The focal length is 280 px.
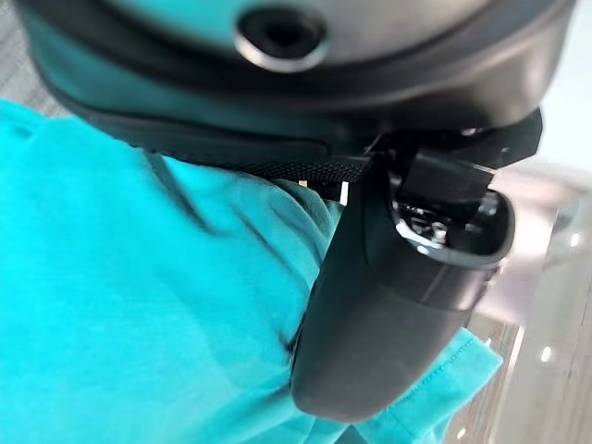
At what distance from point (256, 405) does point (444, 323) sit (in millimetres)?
69

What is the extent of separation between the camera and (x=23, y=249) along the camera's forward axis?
0.090 metres

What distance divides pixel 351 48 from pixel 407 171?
0.102ft

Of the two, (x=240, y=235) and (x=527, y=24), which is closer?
(x=527, y=24)

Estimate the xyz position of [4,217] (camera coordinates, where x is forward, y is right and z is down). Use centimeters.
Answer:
(9.0, -9.9, -0.5)

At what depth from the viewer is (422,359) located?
0.270 ft

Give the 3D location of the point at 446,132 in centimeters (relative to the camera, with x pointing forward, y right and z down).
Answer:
(7.1, 3.4, -2.5)

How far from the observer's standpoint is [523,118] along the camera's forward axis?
7.0cm

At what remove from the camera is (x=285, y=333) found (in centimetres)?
9.5

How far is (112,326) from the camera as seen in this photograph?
94mm

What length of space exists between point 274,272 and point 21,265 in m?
0.081

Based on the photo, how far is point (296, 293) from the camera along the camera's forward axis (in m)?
0.094

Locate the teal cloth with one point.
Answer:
[140,305]

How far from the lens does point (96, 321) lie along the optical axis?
3.68 inches

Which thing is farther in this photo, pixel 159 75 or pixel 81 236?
pixel 81 236

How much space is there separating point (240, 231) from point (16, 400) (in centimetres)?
8.5

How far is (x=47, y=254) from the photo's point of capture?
9.2cm

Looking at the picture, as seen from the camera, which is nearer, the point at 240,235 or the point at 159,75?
the point at 159,75
